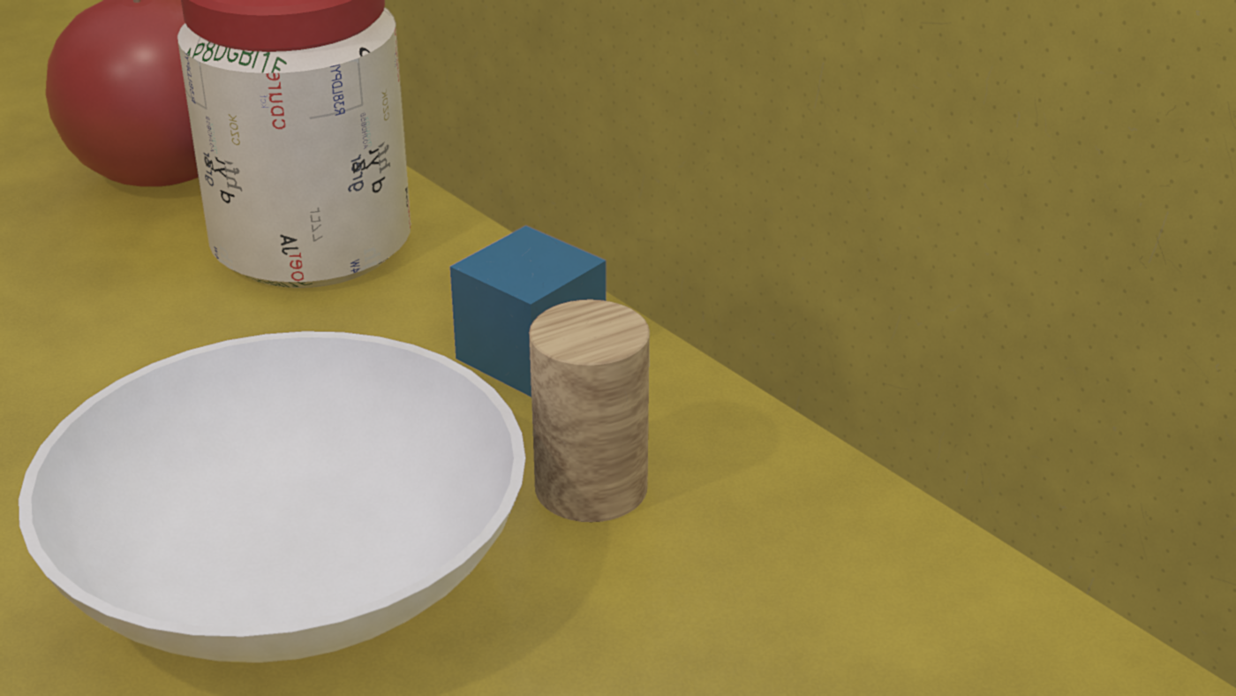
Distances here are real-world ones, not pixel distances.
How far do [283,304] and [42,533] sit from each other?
0.16 metres

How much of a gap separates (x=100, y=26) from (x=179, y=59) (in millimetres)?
32

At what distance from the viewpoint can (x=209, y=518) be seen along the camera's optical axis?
0.46 metres

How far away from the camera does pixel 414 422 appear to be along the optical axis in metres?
0.48

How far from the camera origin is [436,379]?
478 mm

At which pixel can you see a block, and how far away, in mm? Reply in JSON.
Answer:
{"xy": [516, 298], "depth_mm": 504}

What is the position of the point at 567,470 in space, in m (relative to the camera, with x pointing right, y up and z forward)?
(-0.014, -0.034, 0.459)

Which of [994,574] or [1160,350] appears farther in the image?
[1160,350]

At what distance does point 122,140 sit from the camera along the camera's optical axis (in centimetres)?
59.8

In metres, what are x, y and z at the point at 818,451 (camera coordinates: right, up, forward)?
(0.060, -0.031, 0.496)

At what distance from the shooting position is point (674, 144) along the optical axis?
0.98 metres

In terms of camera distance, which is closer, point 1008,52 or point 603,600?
point 603,600

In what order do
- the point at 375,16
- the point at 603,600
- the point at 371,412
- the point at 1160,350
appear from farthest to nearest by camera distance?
1. the point at 1160,350
2. the point at 375,16
3. the point at 371,412
4. the point at 603,600

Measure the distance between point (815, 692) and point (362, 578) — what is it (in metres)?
0.12

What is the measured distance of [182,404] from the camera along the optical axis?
1.570 ft

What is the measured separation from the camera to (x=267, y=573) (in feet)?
1.46

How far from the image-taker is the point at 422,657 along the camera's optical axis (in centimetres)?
42.3

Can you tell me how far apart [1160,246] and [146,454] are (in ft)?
1.51
